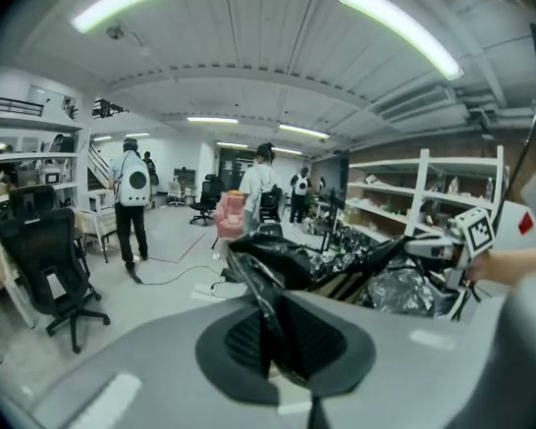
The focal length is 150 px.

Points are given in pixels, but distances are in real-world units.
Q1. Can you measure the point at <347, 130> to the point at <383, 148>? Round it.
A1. ~4 feet.

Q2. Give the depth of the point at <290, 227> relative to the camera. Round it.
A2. ~14 feet.

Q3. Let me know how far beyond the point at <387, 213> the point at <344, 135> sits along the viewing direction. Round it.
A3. ~6 feet.

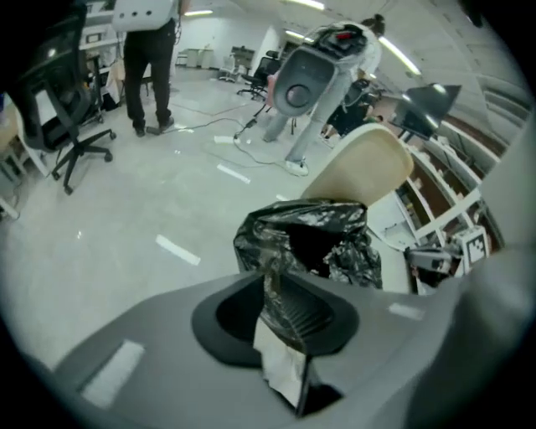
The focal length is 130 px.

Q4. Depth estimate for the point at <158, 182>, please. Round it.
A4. ~2 feet.

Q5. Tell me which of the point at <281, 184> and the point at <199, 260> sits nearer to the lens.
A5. The point at <199, 260>.

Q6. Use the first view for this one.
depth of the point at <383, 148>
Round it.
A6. ~10 feet.

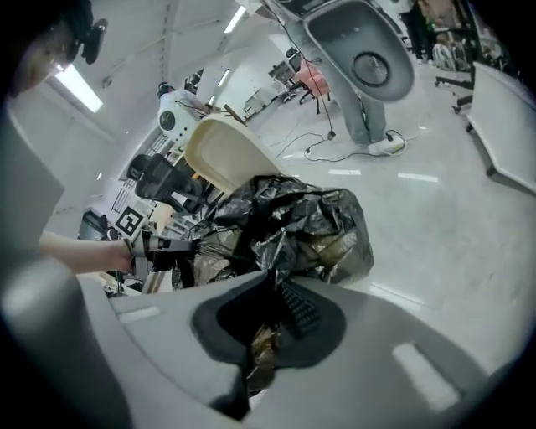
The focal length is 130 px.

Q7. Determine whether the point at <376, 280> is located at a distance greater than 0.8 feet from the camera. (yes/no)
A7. Yes.

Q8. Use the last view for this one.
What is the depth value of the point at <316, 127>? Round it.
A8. ~4 feet.

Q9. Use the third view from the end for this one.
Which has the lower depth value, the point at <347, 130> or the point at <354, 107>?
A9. The point at <354, 107>.

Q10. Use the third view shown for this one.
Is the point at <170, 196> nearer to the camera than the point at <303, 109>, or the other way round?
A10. The point at <170, 196>.

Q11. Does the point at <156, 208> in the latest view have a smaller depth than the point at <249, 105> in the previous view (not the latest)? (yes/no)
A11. Yes.

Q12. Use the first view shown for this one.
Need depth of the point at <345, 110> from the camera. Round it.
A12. ~9 feet.

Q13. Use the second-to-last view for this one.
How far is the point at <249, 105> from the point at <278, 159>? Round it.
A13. ~6 feet.

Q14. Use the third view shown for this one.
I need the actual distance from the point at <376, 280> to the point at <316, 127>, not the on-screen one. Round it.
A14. ~5 feet.

